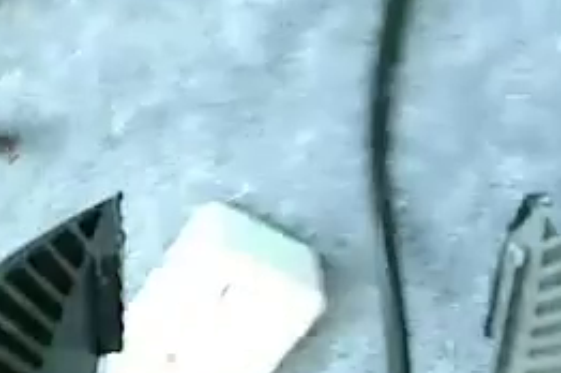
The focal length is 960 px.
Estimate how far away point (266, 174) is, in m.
0.206
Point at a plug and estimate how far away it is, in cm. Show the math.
Position in the image: (234, 294)
Endpoints: (146, 281), (273, 372)
Span in the image = √((273 - 146)² + (372 - 281)²) = 156 px
Physical span ≈ 3.3 cm
Depth = focal length · physical span / span in the image = 960 · 3.3 / 156 = 20.3 cm
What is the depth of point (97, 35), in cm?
19.2
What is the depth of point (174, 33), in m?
0.192
